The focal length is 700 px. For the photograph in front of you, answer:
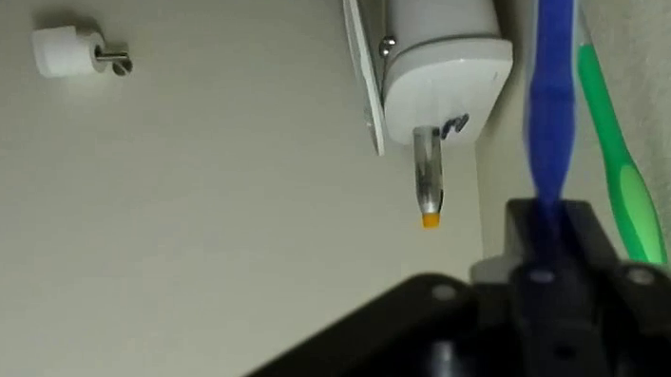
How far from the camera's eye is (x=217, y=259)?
1741 millimetres

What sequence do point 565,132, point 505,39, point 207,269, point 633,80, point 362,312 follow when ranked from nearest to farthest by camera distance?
point 362,312 → point 565,132 → point 633,80 → point 505,39 → point 207,269

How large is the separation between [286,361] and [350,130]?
1674 millimetres

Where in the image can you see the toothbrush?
(557,3)

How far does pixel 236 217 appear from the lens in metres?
1.756

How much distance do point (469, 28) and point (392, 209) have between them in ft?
2.307

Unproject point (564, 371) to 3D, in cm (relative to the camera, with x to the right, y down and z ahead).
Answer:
(3.0, 2.4, 9.0)

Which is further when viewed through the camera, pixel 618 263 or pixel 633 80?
pixel 633 80

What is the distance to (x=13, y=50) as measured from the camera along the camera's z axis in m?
1.905

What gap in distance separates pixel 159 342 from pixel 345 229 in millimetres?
505

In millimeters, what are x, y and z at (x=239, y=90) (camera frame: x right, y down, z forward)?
(-240, -251, 1819)

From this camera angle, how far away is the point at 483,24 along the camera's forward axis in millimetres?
1103

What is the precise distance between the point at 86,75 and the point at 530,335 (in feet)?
6.299

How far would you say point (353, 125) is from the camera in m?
1.769

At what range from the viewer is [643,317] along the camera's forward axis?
10.9cm

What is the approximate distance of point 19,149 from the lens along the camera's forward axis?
6.073ft

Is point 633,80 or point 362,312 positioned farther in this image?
point 633,80

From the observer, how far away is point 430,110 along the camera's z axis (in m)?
1.277
